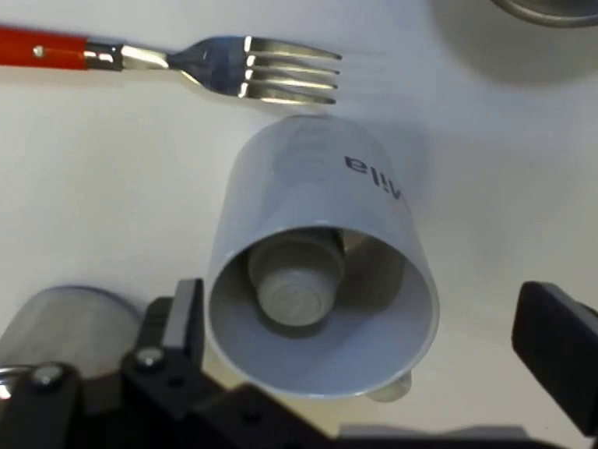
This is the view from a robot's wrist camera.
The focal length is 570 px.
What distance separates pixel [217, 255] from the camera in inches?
roughly 7.8 in
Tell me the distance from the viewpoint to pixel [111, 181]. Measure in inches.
roughly 11.1 in
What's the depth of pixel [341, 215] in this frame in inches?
roughly 7.4 in
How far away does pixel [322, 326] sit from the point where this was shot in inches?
roughly 9.8 in
